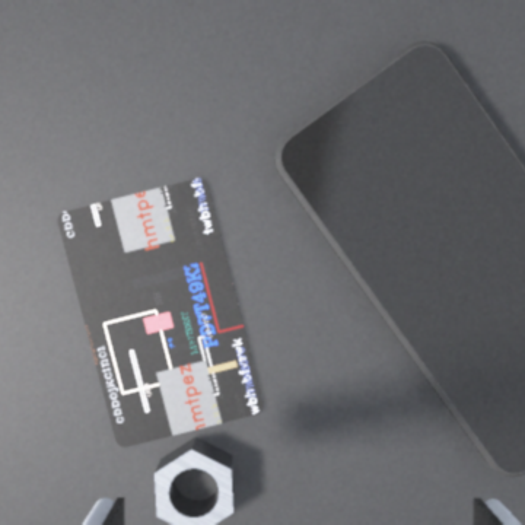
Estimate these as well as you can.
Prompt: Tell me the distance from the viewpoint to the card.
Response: 213 millimetres.

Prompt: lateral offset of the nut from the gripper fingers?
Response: 36 millimetres to the left.

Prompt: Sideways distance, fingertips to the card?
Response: 45 millimetres to the left.

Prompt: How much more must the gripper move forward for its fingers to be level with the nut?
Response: 56 millimetres.

